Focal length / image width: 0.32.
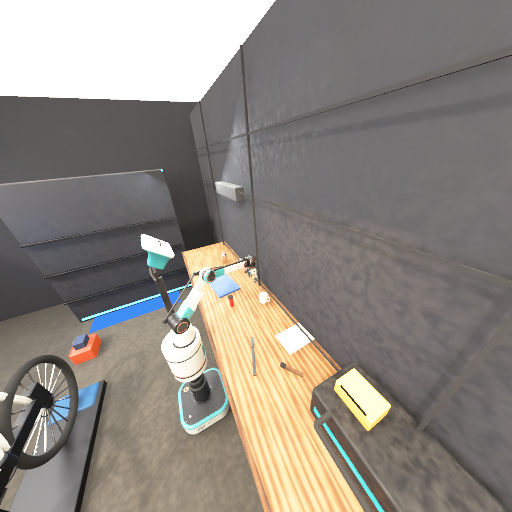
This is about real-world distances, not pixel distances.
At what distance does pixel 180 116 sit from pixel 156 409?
4.338m

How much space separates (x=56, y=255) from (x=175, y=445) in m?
2.892

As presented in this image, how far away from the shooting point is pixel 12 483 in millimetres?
1557

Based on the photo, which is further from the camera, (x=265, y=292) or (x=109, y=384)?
(x=109, y=384)

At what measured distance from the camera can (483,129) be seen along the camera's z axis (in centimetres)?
48.8

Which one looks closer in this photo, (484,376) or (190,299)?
(484,376)

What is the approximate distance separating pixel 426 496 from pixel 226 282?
198.5 centimetres

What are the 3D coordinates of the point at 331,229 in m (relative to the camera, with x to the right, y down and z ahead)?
(0.434, -0.152, 1.051)

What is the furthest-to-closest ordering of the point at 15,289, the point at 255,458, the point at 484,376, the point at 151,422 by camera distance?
the point at 15,289 > the point at 151,422 > the point at 255,458 > the point at 484,376

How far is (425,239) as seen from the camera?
0.668 m

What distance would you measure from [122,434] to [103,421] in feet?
0.957

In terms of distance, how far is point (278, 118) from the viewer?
1196 millimetres

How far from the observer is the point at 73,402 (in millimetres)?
1922

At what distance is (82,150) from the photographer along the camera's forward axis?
289.6 cm

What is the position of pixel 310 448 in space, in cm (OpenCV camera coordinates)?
(29.2, 103.1, 98.0)

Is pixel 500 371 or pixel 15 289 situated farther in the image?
pixel 15 289

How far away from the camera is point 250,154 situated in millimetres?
1551

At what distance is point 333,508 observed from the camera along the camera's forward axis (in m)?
0.812

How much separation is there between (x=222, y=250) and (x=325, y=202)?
233.3cm

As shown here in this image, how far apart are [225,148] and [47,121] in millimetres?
2751

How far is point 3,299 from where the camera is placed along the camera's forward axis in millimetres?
3192

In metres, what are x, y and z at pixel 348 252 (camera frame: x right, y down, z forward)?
(0.500, -0.019, 0.989)

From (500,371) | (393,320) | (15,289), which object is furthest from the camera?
(15,289)
